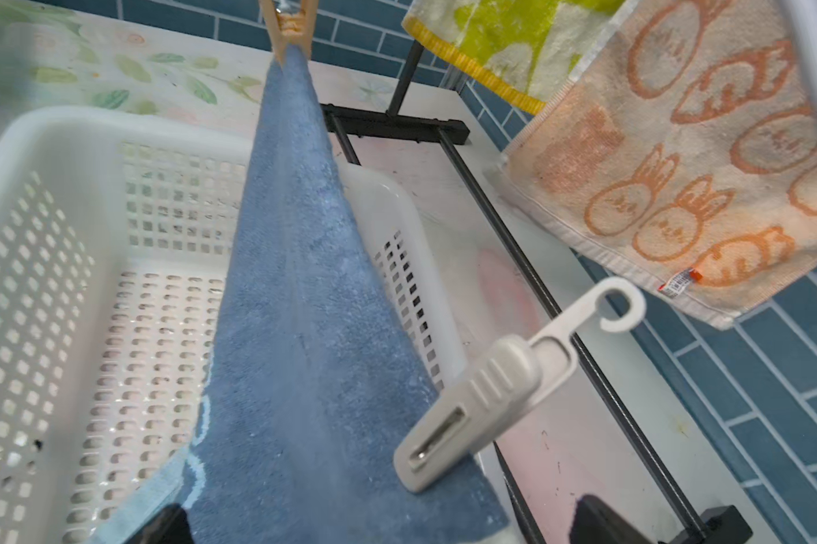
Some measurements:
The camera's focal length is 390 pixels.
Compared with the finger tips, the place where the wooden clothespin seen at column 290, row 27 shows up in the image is higher.
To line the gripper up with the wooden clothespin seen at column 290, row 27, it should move 0.043 metres left and 0.113 metres up.
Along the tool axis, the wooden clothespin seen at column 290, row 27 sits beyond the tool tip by 0.171 metres.
